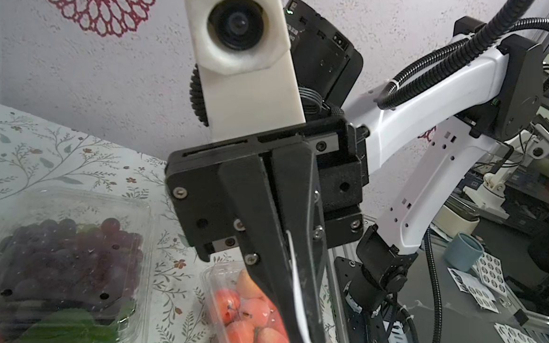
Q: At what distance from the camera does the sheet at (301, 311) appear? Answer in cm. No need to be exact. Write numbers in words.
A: Eleven centimetres
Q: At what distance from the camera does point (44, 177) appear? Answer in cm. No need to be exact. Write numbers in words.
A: Fifty-five centimetres
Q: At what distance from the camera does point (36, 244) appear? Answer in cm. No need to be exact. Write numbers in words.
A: Thirty-six centimetres
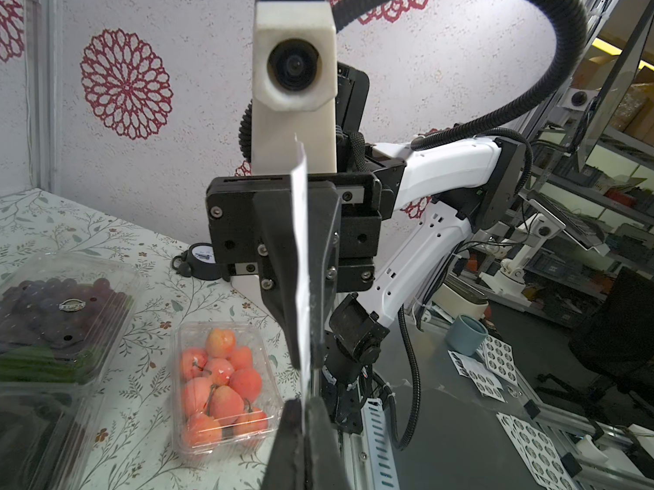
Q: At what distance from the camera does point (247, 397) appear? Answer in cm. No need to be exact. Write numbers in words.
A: Thirty-seven centimetres
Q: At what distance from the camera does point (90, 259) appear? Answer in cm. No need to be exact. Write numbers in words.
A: Fifty-two centimetres
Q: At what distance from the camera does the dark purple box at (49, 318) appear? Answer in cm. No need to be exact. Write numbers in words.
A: Thirty-two centimetres
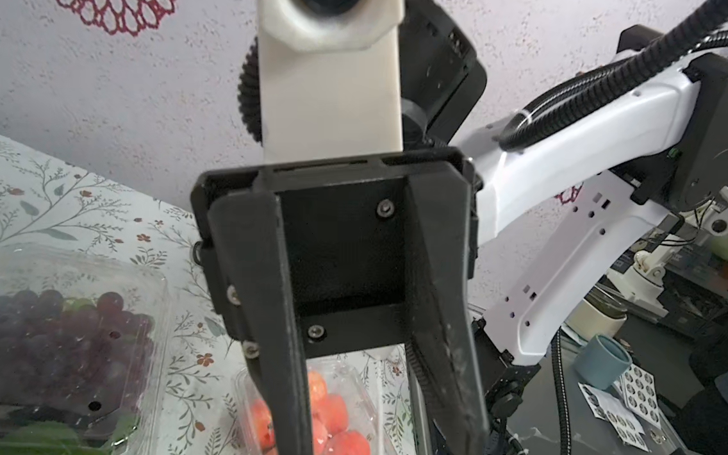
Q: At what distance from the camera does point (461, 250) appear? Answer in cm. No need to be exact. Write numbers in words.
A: Thirteen centimetres
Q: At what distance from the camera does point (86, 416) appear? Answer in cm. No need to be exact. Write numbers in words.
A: Twenty-nine centimetres
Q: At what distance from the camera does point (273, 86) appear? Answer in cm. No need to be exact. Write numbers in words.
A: Fourteen centimetres
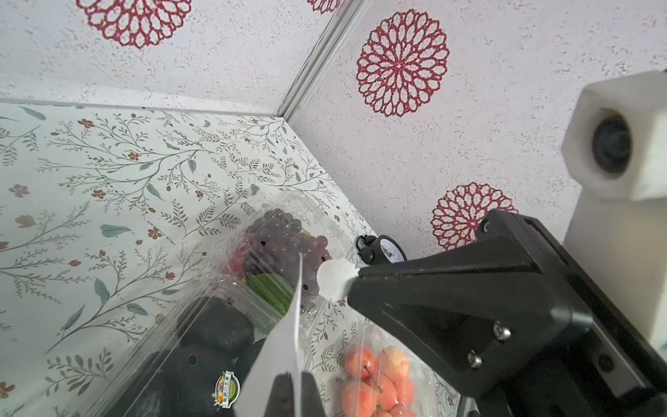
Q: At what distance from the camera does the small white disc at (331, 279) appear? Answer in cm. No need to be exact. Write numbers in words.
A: Fourteen centimetres
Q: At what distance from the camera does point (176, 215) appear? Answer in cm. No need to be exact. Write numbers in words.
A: Forty centimetres
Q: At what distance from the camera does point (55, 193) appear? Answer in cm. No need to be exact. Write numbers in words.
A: Thirty-one centimetres
